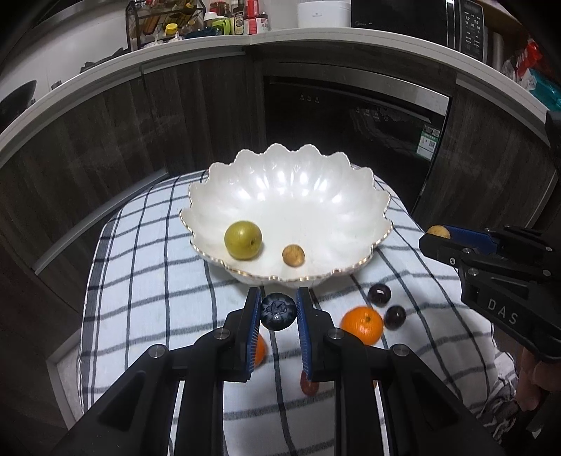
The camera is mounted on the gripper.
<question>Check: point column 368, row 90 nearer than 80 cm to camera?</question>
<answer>Yes</answer>
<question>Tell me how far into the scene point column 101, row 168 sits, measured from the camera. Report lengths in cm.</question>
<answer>I'd say 42.4 cm.</answer>
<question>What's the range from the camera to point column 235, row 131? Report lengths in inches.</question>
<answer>Roughly 27.8 in from the viewpoint.</answer>
